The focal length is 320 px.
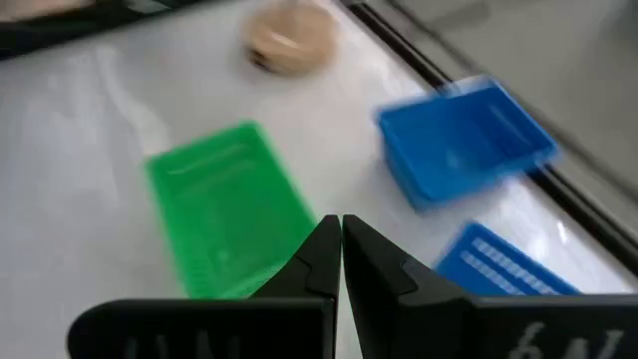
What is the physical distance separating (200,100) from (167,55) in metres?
0.117

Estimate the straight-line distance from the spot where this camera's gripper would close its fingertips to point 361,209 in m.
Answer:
0.244

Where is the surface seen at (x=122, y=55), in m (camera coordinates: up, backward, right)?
(0.186, -0.485, -0.293)

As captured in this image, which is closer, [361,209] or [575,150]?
[361,209]

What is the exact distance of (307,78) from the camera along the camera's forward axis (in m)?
0.464

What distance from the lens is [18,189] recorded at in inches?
13.96

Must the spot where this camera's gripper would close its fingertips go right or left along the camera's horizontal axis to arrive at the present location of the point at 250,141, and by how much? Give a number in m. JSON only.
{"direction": "left", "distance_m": 0.079}

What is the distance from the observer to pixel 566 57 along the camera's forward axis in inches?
69.43

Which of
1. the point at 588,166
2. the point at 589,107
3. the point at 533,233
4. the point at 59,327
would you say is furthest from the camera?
the point at 589,107

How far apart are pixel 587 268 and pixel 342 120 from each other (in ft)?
1.001

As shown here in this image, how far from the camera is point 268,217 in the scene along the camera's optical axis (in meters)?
0.334

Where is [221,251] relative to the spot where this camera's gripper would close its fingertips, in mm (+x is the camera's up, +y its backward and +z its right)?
(-52, -207, -103)

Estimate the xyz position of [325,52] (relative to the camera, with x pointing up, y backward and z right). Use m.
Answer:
(0.176, -0.453, 0.011)

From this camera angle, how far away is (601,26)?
192.9cm

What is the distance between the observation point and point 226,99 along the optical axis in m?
0.438

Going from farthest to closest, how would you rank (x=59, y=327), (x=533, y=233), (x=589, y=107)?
(x=589, y=107) → (x=533, y=233) → (x=59, y=327)

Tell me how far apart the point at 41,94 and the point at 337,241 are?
0.532 metres

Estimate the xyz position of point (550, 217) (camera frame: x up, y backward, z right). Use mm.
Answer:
(-42, -351, 253)

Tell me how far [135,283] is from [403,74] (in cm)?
42.2

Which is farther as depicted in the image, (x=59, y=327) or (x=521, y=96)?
(x=521, y=96)

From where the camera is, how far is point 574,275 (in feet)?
1.037

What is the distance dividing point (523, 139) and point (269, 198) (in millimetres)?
280

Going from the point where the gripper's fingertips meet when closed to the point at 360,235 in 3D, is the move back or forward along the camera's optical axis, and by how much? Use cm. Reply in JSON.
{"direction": "back", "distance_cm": 2.0}

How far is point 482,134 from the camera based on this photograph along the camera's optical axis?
39.9 cm

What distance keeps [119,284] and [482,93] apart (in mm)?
429

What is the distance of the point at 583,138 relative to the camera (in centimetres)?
143.2
